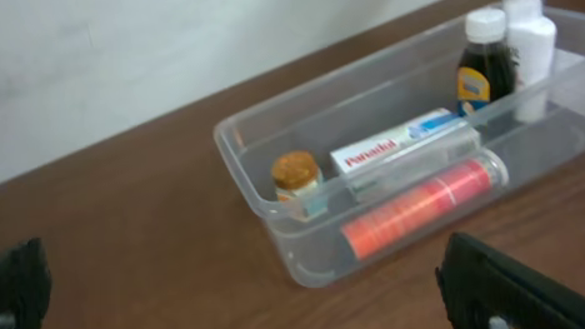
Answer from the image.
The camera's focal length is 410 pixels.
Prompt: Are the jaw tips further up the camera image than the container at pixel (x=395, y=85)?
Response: no

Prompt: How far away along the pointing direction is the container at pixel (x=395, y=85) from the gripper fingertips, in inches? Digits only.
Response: 11.7

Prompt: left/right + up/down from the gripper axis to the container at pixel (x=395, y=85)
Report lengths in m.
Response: 0.145 to the right, 0.077 down

